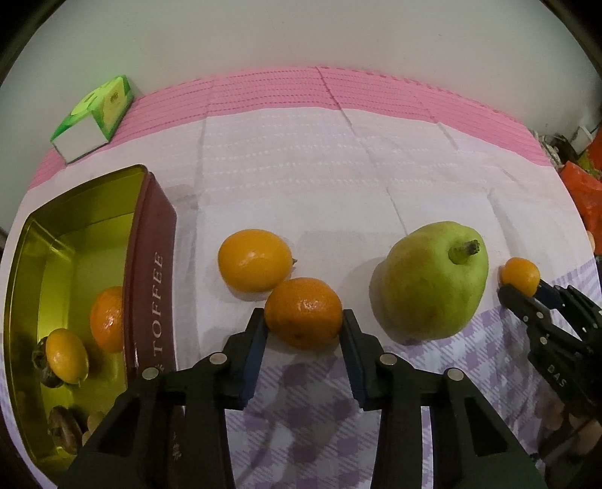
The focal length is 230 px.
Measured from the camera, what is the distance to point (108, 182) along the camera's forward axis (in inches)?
4.49

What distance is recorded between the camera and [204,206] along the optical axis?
0.518 ft

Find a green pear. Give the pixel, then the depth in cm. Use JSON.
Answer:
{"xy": [429, 280], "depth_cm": 9.0}

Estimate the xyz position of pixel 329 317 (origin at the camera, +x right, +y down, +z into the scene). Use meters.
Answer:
(0.013, 0.028, 0.100)

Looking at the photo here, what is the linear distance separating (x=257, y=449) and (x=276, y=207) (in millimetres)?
158

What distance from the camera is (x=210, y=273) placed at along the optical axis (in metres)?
0.137

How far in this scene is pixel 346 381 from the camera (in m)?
0.115

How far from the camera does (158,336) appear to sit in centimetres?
10.0

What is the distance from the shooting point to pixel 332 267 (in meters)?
0.144

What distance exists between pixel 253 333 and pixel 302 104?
242 millimetres

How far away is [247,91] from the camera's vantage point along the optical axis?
235 mm

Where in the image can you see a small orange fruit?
(67, 356)

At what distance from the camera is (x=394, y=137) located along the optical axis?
0.681 ft

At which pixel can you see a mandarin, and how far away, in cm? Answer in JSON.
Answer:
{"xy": [303, 313], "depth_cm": 9.8}

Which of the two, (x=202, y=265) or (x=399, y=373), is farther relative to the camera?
(x=202, y=265)

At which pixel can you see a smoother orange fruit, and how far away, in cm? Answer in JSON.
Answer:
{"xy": [255, 260], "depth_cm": 11.0}

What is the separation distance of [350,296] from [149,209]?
5.14 inches

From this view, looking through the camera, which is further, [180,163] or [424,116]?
[424,116]

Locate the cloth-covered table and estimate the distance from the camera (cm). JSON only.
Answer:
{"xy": [301, 169], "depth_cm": 17.7}

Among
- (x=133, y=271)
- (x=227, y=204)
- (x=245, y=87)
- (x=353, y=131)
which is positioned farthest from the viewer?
(x=245, y=87)

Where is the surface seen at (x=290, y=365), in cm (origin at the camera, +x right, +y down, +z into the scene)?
(-0.6, 6.1, 11.7)

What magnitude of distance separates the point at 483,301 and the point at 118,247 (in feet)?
0.948

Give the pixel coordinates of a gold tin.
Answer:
(81, 211)
